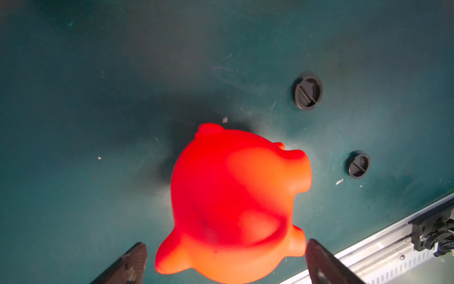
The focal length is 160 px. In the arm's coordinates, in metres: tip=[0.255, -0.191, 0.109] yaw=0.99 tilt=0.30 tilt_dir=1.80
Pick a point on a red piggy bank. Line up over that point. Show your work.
Red piggy bank: at (238, 179)
Going straight down, the gripper lands at: (225, 236)
Gap right in the image ~ 0.011 m
Gap up in the image ~ 0.031 m
Image right, in the arm's axes = (cos(yaw), sin(yaw)) = (cos(0.99), sin(0.99)) = (0.549, 0.836)
Image up, in the arm's axes = (-sin(yaw), cos(yaw)) = (-0.836, 0.549)
Move = gap right * image right + gap up * image up = 0.011 * (0.549, 0.836) + 0.031 * (-0.836, 0.549) = (-0.020, 0.026) m
Target = tip + move = (0.255, -0.191) + (-0.020, 0.026) = (0.235, -0.165) m
Distance to move = sqrt((-0.020)**2 + 0.026**2) = 0.033 m
Already lined up (within 0.02 m)? 0.033 >= 0.02, so no
